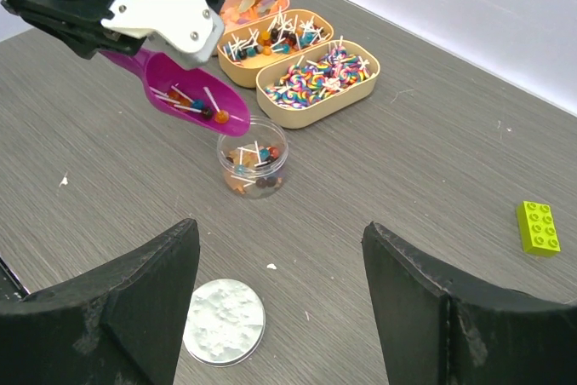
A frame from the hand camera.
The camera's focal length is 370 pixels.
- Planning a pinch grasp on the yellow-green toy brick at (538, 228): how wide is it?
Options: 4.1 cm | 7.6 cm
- 4.1 cm
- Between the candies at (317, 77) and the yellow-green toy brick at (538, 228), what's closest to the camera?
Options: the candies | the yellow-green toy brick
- the yellow-green toy brick
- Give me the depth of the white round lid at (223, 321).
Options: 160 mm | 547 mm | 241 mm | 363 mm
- 363 mm
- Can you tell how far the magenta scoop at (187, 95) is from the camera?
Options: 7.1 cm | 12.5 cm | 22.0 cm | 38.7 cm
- 38.7 cm
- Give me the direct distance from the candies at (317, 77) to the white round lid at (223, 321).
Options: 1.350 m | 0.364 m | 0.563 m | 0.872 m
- 0.364 m
